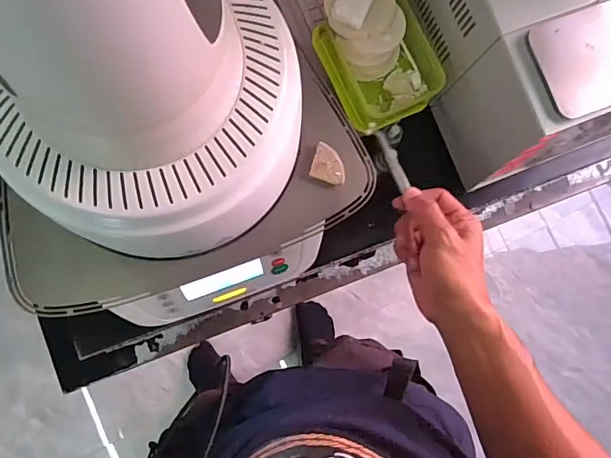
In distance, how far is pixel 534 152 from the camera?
617mm

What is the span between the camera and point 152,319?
21.83 inches

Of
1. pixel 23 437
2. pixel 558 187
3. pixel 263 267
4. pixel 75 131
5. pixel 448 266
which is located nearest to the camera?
pixel 75 131

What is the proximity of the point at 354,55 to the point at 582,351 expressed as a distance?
1332mm

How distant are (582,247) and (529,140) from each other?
1182 mm

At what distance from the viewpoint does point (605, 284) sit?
1.48m

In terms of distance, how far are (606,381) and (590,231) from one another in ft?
1.53

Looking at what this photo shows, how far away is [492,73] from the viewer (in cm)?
50.3

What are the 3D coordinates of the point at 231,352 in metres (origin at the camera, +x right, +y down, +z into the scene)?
(-0.206, 0.344, 1.319)

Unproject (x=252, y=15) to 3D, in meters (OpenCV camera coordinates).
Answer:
(-0.041, -0.164, 0.364)

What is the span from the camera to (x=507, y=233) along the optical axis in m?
1.48

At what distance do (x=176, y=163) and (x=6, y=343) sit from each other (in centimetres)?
121.4

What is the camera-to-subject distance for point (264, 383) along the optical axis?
525mm

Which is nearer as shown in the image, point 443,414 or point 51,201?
point 51,201

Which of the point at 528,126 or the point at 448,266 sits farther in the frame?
the point at 528,126

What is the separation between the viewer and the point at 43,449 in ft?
4.12

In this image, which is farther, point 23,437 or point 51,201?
point 23,437

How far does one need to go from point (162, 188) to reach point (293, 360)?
108.5 centimetres

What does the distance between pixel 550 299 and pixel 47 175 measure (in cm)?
148.3

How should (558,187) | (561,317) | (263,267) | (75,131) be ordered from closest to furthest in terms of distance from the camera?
(75,131) < (263,267) < (558,187) < (561,317)

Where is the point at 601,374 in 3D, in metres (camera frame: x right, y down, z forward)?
(0.896, 0.441, 1.437)

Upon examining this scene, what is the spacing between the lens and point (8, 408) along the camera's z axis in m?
1.26

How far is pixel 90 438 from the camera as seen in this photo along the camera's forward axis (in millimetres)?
1253
